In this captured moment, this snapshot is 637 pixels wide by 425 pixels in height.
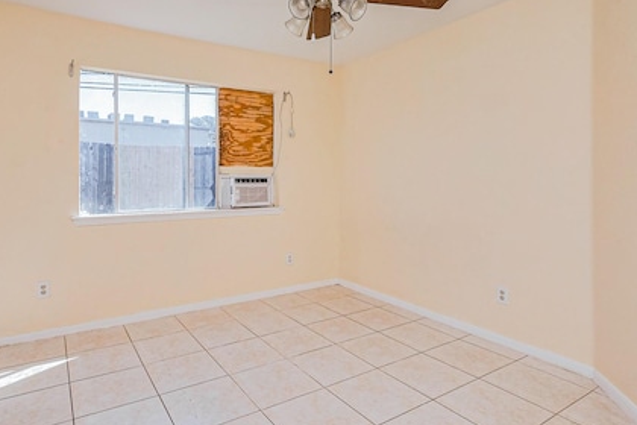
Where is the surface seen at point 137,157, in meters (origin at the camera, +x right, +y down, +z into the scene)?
(-1.60, -0.49, 3.24)

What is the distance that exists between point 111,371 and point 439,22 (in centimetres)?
350

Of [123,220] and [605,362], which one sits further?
[123,220]

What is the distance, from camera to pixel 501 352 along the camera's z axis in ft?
9.68

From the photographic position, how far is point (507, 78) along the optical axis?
2.85 meters

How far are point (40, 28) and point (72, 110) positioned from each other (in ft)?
2.08

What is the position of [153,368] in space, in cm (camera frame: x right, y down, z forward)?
(-108, 99, 254)

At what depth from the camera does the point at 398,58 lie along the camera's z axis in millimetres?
3659

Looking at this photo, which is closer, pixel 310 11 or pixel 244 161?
pixel 310 11

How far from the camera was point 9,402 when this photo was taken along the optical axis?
2.09m

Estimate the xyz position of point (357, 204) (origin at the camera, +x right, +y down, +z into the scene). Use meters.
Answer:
(0.40, -0.11, 4.28)

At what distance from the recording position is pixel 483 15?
293cm

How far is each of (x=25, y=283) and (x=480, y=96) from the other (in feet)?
12.2

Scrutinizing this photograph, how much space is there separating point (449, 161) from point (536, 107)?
2.52 feet

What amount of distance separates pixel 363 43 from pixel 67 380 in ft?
11.4

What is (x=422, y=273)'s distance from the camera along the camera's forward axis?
3623mm

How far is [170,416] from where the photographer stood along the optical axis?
6.75 feet

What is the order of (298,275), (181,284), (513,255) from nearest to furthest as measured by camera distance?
(513,255)
(181,284)
(298,275)

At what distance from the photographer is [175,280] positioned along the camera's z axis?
136 inches

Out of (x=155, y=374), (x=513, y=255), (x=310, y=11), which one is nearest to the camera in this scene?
(x=310, y=11)

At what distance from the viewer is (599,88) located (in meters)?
2.38

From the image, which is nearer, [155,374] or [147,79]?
[155,374]

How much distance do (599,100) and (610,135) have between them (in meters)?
0.24
